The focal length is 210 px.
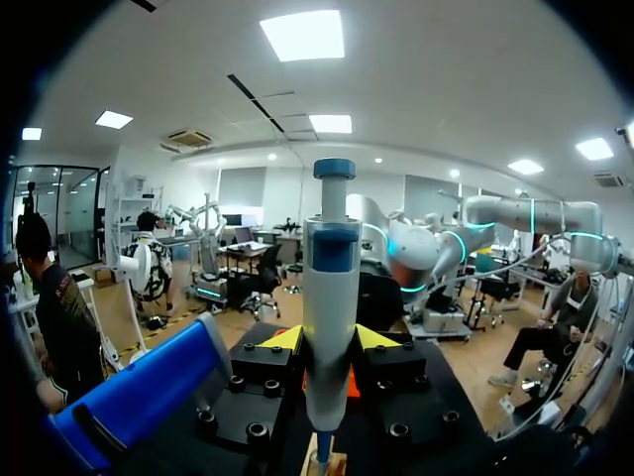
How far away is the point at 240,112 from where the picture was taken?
231.6 centimetres

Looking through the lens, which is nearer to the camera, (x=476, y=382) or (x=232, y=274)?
(x=476, y=382)

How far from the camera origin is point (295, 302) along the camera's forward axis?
9.276ft

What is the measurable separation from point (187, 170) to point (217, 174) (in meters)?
1.270

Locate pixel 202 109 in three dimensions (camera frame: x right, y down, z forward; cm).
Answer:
(-168.4, -188.3, 202.0)

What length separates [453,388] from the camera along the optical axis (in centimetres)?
40.8

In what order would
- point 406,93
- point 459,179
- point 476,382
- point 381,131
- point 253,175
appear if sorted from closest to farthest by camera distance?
1. point 476,382
2. point 406,93
3. point 381,131
4. point 459,179
5. point 253,175

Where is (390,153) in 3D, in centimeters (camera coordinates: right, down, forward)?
(119.8, -177.4, 352.1)

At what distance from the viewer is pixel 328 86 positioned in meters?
1.779

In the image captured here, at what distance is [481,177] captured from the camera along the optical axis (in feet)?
11.711

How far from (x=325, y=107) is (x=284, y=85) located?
2.229ft

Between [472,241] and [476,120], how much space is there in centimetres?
248.6

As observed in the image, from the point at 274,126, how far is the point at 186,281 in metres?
2.957

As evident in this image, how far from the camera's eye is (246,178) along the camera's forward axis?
5.345 meters

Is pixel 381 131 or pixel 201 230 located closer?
pixel 201 230

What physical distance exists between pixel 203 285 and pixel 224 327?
30.55 inches

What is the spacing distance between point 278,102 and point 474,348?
12.012 feet

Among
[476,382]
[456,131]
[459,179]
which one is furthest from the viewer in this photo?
[459,179]

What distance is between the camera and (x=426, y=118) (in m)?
2.138

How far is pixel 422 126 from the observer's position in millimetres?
2400

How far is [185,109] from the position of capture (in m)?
1.908

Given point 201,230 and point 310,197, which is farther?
point 310,197

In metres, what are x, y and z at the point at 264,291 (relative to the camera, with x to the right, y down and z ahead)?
(-0.702, 0.480, 2.257)
